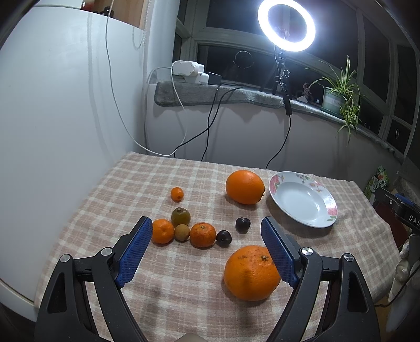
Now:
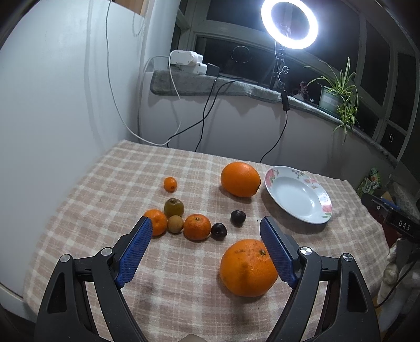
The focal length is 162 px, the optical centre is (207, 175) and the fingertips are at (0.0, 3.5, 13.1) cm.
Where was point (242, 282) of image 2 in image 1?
[245, 287]
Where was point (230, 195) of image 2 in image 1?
[235, 202]
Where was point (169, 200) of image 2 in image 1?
[176, 210]
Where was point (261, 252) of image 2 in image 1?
[262, 257]
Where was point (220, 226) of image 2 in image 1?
[225, 233]
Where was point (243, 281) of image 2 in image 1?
[246, 285]
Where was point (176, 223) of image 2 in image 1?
[183, 231]
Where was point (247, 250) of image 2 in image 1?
[250, 256]
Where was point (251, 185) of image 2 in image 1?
[255, 192]
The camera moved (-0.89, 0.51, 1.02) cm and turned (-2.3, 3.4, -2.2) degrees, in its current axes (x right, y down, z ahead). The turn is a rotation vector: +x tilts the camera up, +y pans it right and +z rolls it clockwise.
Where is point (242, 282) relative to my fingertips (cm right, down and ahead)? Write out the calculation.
In image 1: (245, 287)
Lens distortion: noticeable, but triangulation still works here
Corrected for the turn = (245, 287) rotated by (2.3, -3.4, 2.2) degrees = (230, 278)
Disparity in x = 230 − 242 = -12 px
Pixels from centre = 230 − 207 = 23 px
Depth = (focal length × move right − pixels from centre × move ahead) / disparity = (162 × (-0.89) − 23 × 1.02) / (-12) = (-144.18 − 23.46) / (-12) = -167.64 / (-12) = 14.0 cm
Right of the camera ≈ 3.7 cm
Down from the camera ≈ 11.3 cm
From the fingertips = (right, down, depth) − fingertips = (3.7, 11.3, 14.0) − (0.0, 3.5, 13.1) = (3.7, 7.8, 0.9) cm
If I closed now, would that point be between the fingertips? no
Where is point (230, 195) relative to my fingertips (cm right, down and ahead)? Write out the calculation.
In image 1: (235, 202)
Lens distortion: small
Corrected for the turn = (235, 202) rotated by (2.3, -3.4, 2.2) degrees = (224, 196)
Disparity in x = 224 − 230 = -6 px, too small to triangulate
Depth ≈ 31.1 cm
Right of the camera = (x − centre x) × depth / focal length = (230 − 207) × 31.1 / 162 = 4.4 cm
Down from the camera = (y − centre y) × depth / focal length = (195 − 175) × 31.1 / 162 = 3.8 cm
From the fingertips = (right, down, depth) − fingertips = (4.4, 3.8, 31.1) − (0.0, 3.5, 13.1) = (4.4, 0.3, 18.0) cm
If I closed now, would that point be between the fingertips? no
